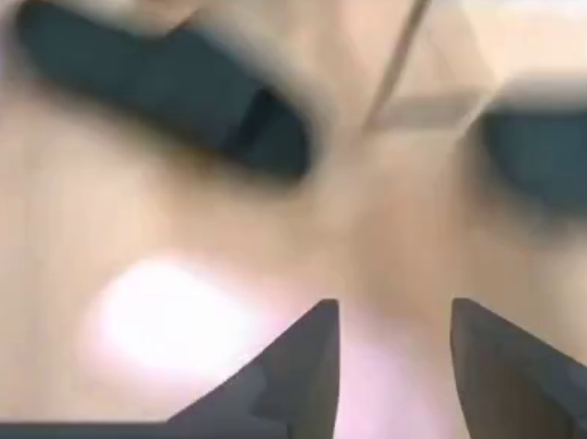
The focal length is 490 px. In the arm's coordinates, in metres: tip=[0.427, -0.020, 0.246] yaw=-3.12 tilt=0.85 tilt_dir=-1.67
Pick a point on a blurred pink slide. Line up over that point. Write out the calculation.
Blurred pink slide: pixel (163, 319)
Spot straight below the gripper: (319, 427)
Error right in the image: about -0.114 m
Error up in the image: about 0.068 m
Image right, in the arm's axes = (cos(yaw), sin(yaw)) = (cos(-3.12), sin(-3.12)) = (-1.000, -0.022)
Image up, in the arm's axes = (-sin(yaw), cos(yaw)) = (0.022, -1.000)
Move = error right * image right + error up * image up = -0.114 * (-1.000, -0.022) + 0.068 * (0.022, -1.000) = (0.115, -0.065) m
New position = tip + move = (0.427, -0.020) + (0.115, -0.065) = (0.542, -0.085) m
Length of the move = sqrt(0.115^2 + (-0.065)^2) = 0.132 m
Already lined up (within 0.02 m)? 0.132 >= 0.02, so no
